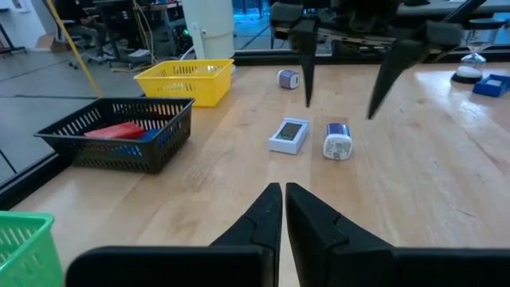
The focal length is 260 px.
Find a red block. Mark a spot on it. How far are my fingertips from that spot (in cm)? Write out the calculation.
Where the fingertips would meet: at (281, 192), depth ≈ 11.0 cm
Red block: at (126, 131), depth ≈ 33.0 cm
Ahead = object depth - fingertip depth = 33.0 - 11.0 = 22.0 cm
Right of the fingertips ≈ -17.8 cm
Down from the fingertips ≈ -3.9 cm
Total distance = √(ahead² + right² + down²) = √(22.0² + (-17.8)² + (-3.9)²) = 28.6 cm
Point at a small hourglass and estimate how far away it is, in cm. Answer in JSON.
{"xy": [484, 27], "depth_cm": 41.8}
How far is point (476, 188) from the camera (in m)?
0.24
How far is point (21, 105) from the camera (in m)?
2.64
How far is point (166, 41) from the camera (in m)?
3.50
